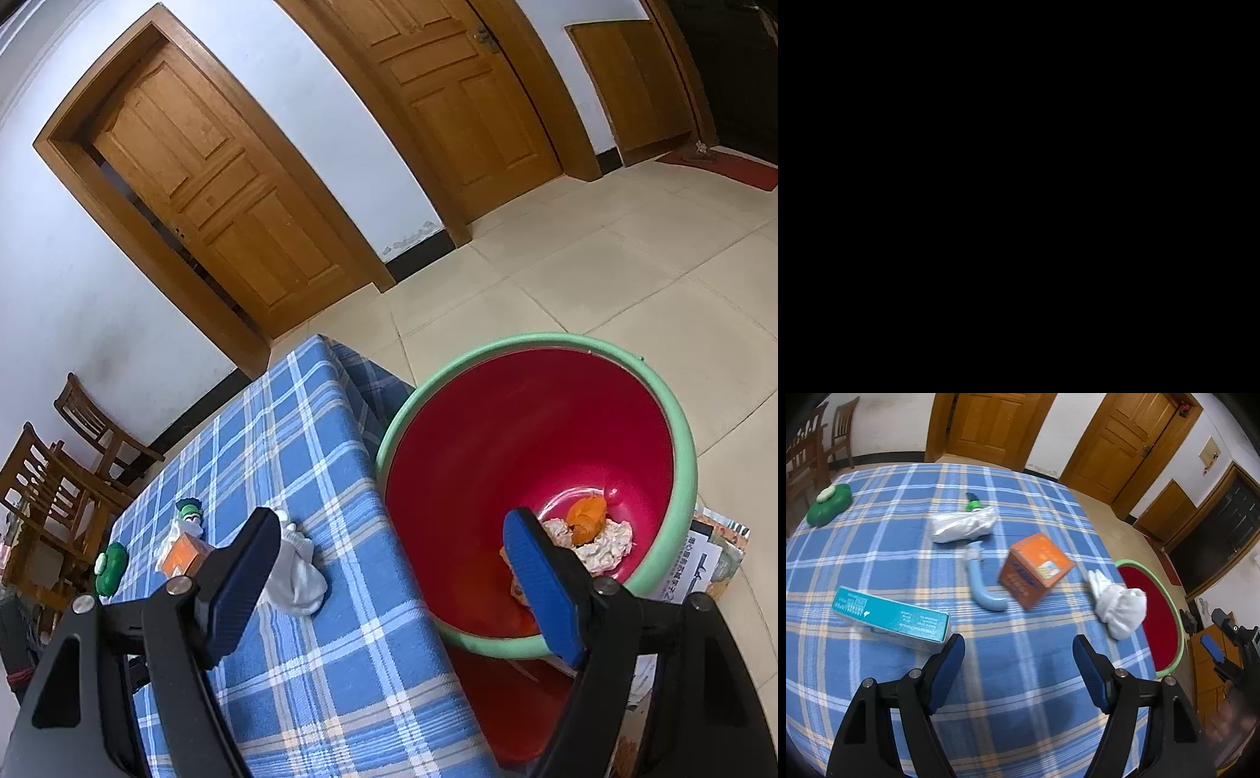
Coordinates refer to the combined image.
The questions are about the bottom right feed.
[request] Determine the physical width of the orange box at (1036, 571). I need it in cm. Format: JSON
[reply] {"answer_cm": 5.9}
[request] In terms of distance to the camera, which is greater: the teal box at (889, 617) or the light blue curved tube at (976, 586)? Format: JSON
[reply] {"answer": "light blue curved tube"}
